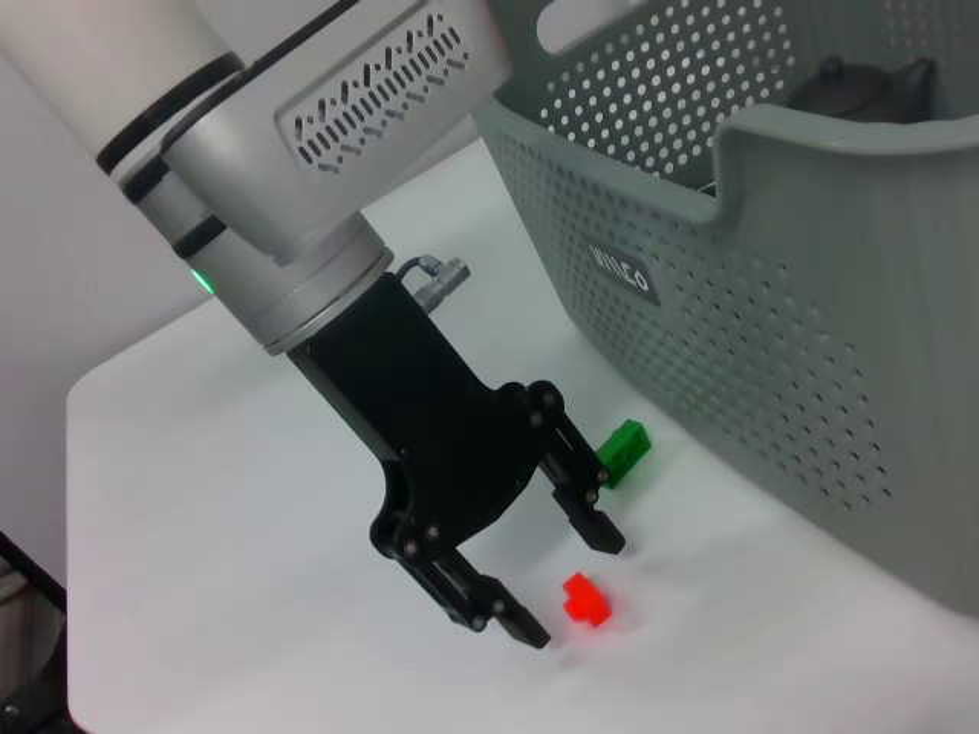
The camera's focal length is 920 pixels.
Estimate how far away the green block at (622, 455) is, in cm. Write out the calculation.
True size ≈ 1.9 cm
Edge pixels: (606, 440), (635, 466)
Apparent size = √((635 − 606)² + (466 − 440)²) = 39 px
Distance from the camera = focal length × true size / apparent size = 920 × 1.9 / 39 = 44.8 cm
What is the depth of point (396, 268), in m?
0.694
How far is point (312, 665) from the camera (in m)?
0.423
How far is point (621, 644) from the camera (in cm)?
36.4
